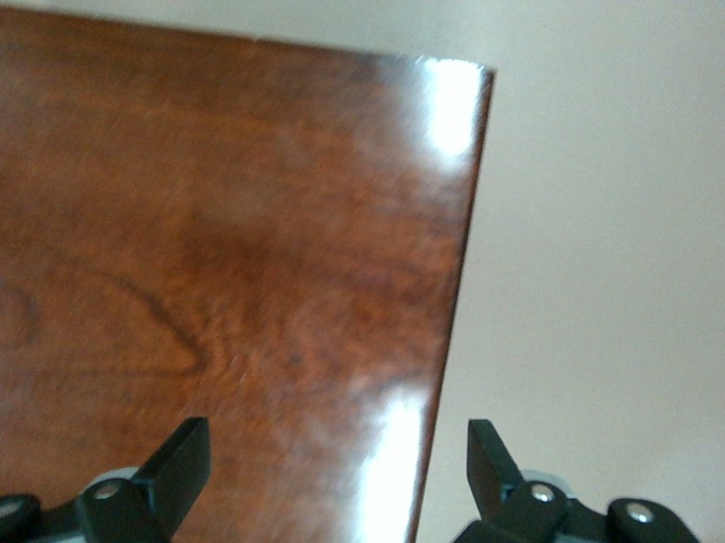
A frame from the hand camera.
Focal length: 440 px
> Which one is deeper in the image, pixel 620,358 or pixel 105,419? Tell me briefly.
Pixel 620,358 sits farther back.
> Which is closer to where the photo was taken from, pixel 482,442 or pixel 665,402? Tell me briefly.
Pixel 482,442, I think.
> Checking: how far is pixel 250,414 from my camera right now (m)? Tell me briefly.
Approximately 0.213 metres.
